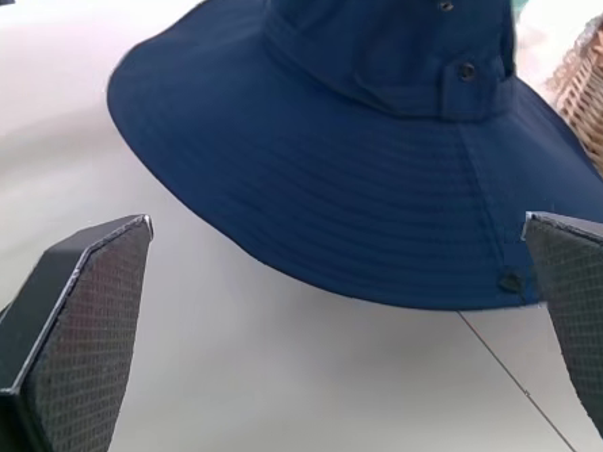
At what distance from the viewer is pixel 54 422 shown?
0.06 meters

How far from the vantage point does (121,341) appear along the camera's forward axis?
8.6 centimetres

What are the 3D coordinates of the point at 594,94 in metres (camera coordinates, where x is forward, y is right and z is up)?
(0.476, 0.253, 0.115)

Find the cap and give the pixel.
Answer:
(401, 133)

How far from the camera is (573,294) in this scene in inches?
3.64

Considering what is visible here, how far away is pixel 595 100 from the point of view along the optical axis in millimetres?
473

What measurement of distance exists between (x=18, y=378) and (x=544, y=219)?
0.09 meters

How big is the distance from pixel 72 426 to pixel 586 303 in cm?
7.9

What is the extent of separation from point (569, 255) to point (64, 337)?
0.263ft

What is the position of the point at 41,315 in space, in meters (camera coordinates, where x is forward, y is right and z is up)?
(0.063, -0.032, -0.011)

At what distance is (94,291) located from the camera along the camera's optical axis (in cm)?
7.3

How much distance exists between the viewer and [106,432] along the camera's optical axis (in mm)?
78

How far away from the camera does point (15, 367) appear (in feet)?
0.19

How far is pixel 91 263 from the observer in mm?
73

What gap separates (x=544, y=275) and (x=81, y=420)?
83mm
